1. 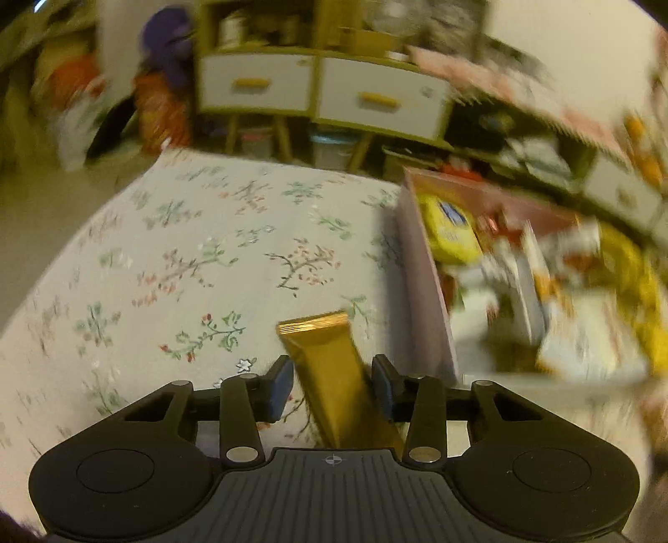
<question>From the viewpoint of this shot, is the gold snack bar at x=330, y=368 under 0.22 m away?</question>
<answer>yes</answer>
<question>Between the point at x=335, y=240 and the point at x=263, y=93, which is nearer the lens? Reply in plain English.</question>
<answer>The point at x=335, y=240 is in front.</answer>
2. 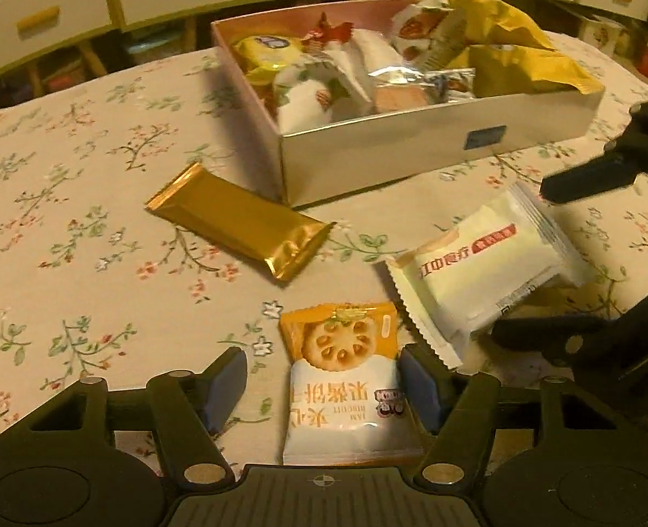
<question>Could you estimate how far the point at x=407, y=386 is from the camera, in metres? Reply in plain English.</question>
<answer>Maybe 0.129 m.</answer>
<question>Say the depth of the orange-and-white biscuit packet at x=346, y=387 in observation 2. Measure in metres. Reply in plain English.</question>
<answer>I'd say 0.139 m.</answer>
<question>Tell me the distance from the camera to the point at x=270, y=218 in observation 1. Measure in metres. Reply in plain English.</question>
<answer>Close to 0.258 m.</answer>
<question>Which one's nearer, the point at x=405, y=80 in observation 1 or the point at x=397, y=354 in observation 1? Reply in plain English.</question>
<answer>The point at x=397, y=354 in observation 1 is nearer the lens.</answer>
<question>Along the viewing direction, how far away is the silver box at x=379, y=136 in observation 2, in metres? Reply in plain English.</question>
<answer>I'd estimate 0.196 m.</answer>
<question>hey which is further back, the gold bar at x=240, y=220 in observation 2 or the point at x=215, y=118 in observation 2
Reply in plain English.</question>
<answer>That's the point at x=215, y=118 in observation 2.</answer>
